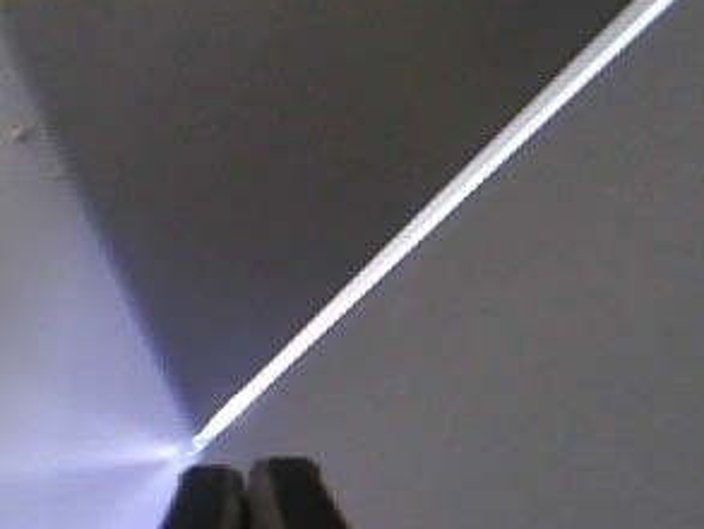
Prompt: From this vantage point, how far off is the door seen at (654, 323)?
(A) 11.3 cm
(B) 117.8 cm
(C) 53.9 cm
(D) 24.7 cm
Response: (C)

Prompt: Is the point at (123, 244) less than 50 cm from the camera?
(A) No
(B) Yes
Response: (A)

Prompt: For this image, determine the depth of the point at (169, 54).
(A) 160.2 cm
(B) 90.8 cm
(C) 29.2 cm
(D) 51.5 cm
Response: (B)

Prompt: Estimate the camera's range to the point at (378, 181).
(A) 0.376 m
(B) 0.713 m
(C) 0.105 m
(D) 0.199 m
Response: (B)

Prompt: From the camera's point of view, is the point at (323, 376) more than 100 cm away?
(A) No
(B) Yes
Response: (A)

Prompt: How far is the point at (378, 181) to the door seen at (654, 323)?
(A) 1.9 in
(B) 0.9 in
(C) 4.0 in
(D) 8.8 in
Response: (D)

